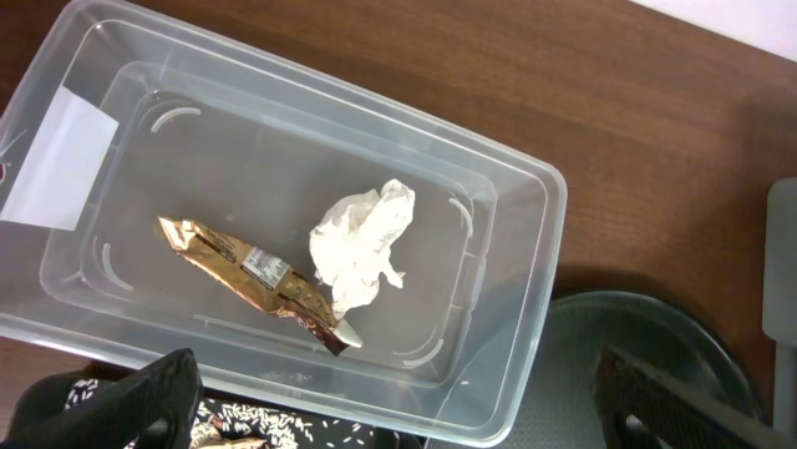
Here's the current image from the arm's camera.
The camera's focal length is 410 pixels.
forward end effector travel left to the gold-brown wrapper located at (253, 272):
180 mm
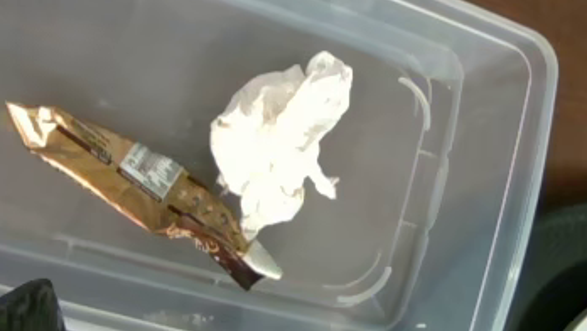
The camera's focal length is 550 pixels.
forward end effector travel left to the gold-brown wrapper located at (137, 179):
181 mm
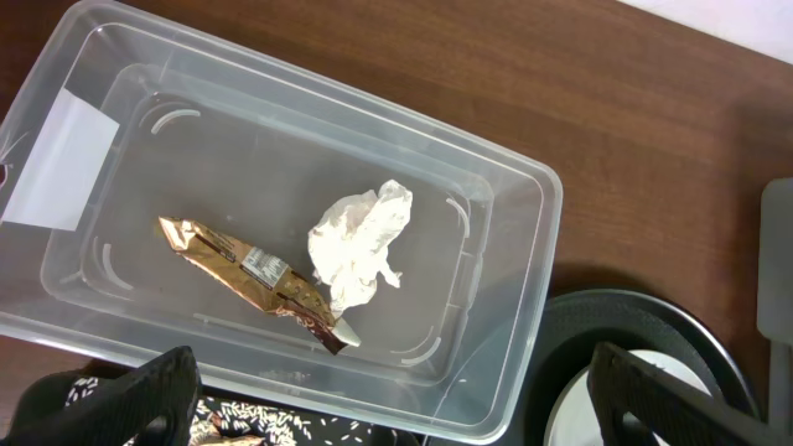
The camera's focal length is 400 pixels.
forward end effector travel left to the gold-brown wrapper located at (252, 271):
181 mm
